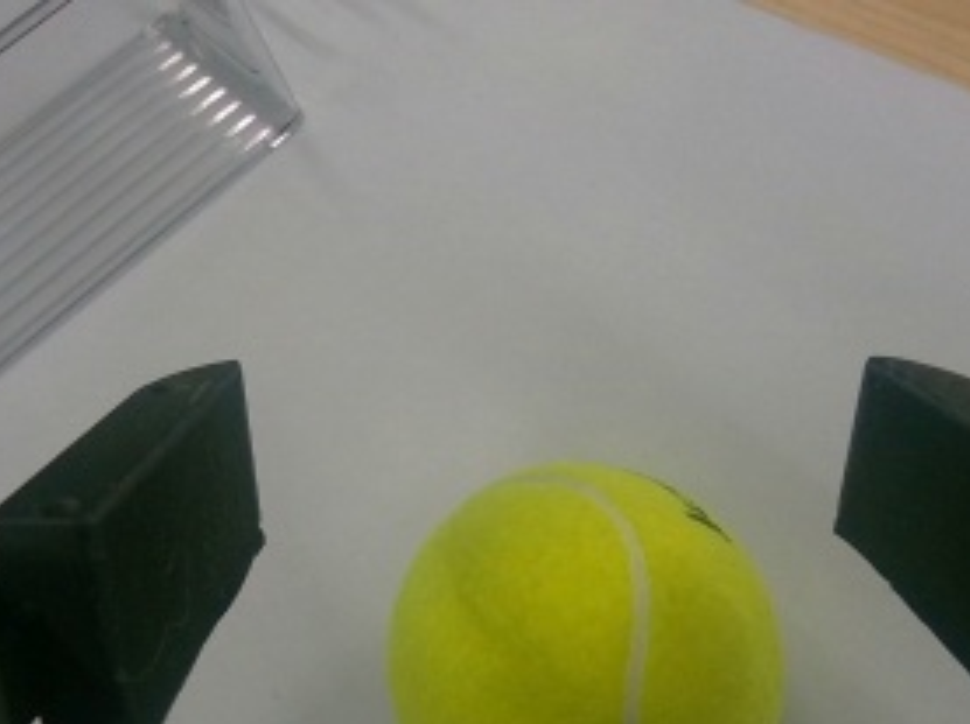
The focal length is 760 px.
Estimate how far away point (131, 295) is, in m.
0.238
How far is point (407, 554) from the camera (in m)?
0.185
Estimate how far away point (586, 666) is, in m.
0.106
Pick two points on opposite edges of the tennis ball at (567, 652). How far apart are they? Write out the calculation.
Real size ≈ 6.1 cm
Opposite edges: (390, 652), (779, 652)
Size in the image = 779 − 390 = 389 px
